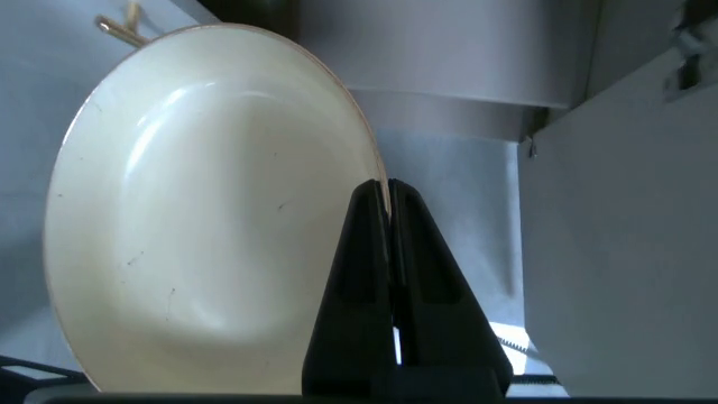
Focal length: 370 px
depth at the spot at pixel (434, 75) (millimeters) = 491
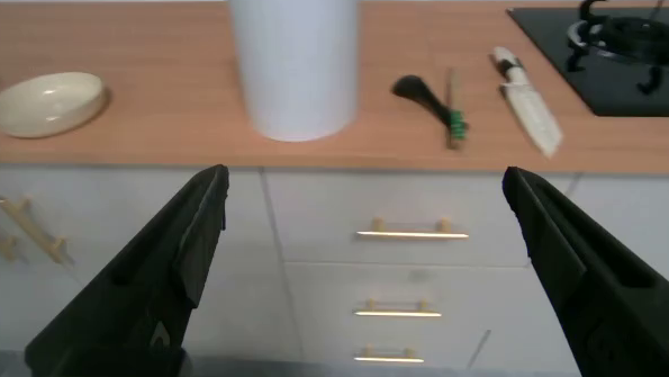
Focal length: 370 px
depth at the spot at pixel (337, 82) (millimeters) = 386
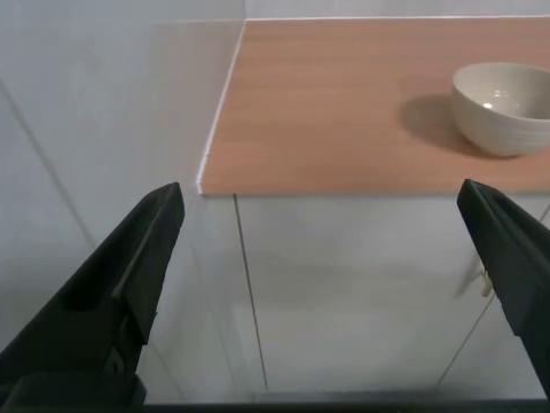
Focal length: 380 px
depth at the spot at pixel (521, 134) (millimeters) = 368
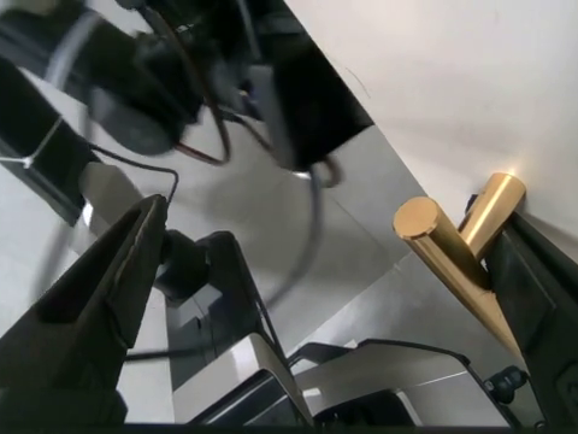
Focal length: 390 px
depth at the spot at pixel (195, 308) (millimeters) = 693
